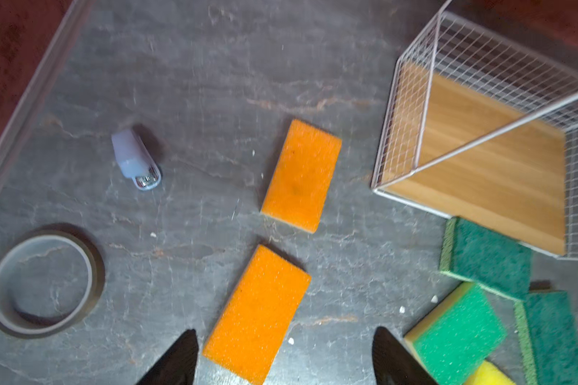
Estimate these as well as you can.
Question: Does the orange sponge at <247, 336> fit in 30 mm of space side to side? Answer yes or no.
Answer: no

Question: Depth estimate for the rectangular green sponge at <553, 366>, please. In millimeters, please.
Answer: It's 309 mm away.

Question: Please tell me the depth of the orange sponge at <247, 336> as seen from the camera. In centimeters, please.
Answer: I'd say 25.0 cm.

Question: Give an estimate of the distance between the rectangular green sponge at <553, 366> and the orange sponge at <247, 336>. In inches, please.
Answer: About 15.3 in.

